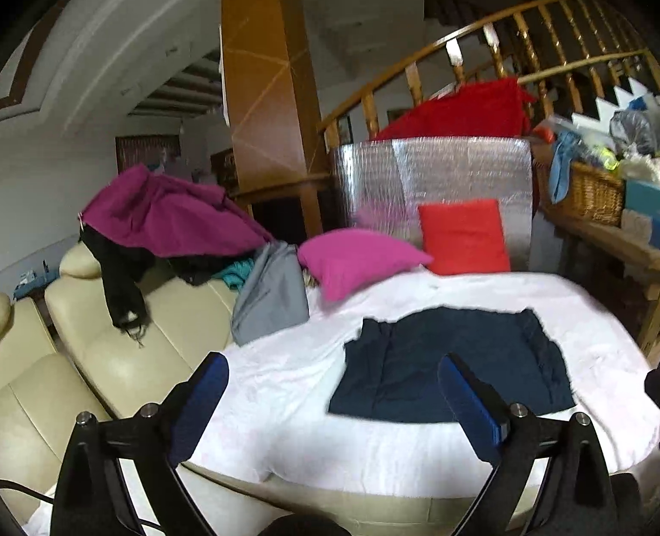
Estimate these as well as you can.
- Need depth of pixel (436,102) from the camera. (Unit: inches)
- About 38.4 inches.
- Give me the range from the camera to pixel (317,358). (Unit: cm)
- About 60.9 centimeters.
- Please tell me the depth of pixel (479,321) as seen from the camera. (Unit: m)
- About 0.505 meters.
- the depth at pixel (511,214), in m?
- About 1.016 meters.
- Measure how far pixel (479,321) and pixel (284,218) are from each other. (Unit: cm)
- About 92.4 centimeters.
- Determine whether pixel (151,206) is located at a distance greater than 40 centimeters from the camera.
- Yes.
